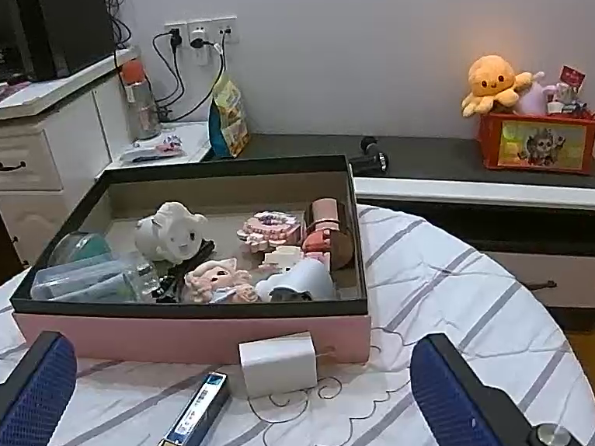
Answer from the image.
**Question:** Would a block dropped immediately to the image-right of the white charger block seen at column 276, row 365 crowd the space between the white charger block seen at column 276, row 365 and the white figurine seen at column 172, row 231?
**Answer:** no

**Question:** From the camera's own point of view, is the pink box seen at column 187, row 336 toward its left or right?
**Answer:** left

